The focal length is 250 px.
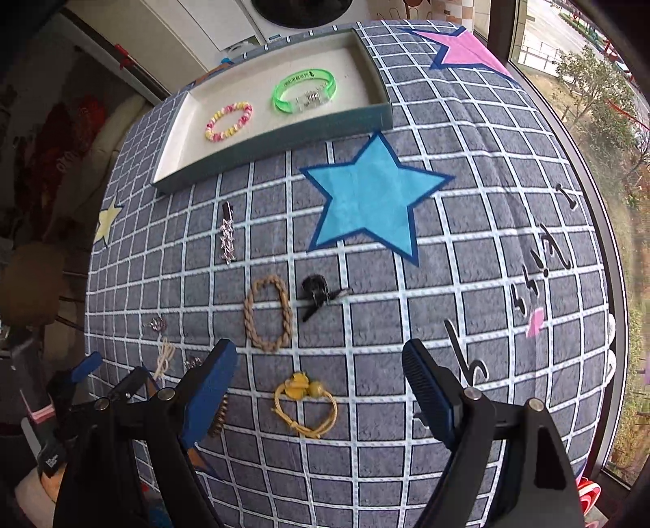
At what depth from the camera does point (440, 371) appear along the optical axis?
81 mm

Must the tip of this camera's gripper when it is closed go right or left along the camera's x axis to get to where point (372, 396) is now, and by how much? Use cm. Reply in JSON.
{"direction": "right", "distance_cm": 4.0}

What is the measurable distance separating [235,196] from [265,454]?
0.839 ft

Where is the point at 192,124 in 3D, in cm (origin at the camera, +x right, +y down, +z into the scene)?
(-19.9, -24.1, 30.4)

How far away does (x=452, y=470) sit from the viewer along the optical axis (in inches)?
1.58

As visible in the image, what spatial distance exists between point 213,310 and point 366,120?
22.9cm

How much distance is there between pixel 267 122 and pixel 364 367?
275 mm

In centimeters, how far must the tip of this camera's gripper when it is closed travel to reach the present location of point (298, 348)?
6.8

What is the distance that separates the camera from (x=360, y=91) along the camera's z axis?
0.22 m

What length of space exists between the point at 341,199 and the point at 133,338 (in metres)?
0.31

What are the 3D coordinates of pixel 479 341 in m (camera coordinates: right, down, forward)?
(0.120, 0.048, 0.153)

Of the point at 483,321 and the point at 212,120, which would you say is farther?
the point at 212,120

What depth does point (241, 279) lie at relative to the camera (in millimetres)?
220

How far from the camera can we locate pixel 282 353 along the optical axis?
0.20 metres

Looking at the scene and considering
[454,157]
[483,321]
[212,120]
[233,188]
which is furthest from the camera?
[212,120]

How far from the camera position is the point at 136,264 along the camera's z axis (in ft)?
0.92

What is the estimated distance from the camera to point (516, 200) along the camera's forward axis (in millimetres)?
159

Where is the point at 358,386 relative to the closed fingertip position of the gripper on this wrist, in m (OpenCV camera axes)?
(0.029, 0.045, 0.045)

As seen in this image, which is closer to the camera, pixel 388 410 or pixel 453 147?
pixel 388 410

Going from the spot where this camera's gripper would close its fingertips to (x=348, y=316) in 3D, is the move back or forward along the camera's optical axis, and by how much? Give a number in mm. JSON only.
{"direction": "forward", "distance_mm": 57}

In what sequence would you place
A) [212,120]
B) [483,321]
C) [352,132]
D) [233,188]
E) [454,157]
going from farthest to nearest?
1. [212,120]
2. [233,188]
3. [352,132]
4. [454,157]
5. [483,321]

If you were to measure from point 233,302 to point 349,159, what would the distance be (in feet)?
0.55

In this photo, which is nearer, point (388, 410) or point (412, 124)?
point (388, 410)

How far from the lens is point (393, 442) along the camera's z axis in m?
0.16

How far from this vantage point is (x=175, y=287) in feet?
0.80

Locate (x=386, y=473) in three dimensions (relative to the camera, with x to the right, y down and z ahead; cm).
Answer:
(5.6, 16.1, 15.2)

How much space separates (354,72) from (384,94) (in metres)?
0.10
